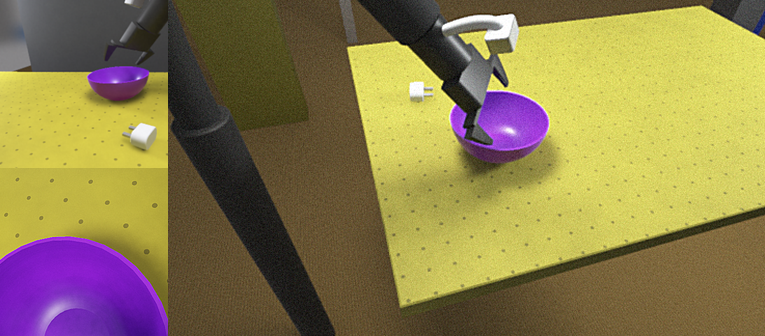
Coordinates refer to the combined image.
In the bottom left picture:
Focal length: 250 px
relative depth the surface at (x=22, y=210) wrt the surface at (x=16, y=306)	6.0cm.
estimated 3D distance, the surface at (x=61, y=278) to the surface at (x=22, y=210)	10.5cm.
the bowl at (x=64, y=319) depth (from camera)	21.9cm.
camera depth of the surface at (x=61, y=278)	21.6cm.
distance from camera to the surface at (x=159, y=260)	21.6cm.
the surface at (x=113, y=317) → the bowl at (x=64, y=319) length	4.6cm.
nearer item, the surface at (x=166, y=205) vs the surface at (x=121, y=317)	The surface at (x=121, y=317).
